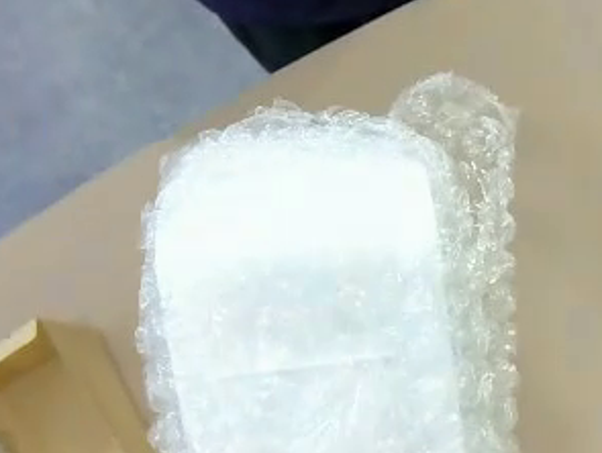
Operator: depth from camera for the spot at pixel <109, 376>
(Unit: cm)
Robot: 54.0
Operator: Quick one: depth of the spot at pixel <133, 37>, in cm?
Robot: 173.1
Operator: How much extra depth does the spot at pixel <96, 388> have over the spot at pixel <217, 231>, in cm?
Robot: 39.4
